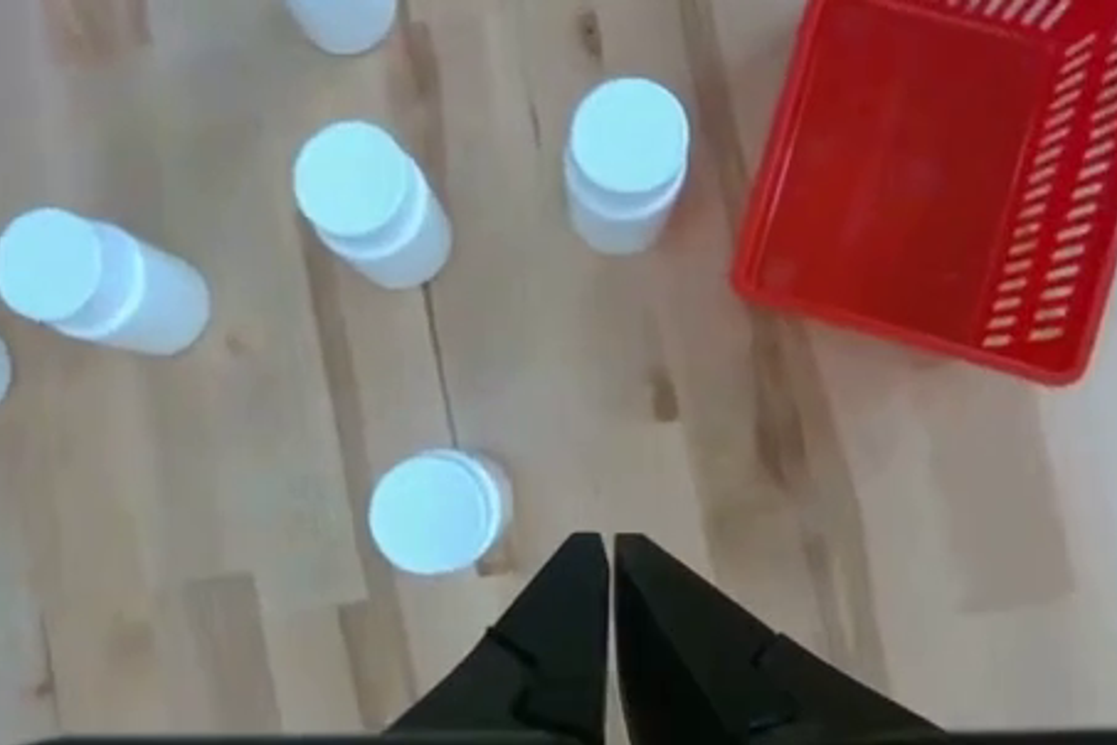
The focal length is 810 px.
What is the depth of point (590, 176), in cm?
24.2
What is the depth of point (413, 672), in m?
0.31
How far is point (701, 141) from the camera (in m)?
0.31
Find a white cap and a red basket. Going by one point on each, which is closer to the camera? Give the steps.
White cap: pixel (440, 509), depth ≈ 24.1 cm
Red basket: pixel (972, 107), depth ≈ 30.4 cm
Comparison: 24.1 < 30.4
Answer: white cap
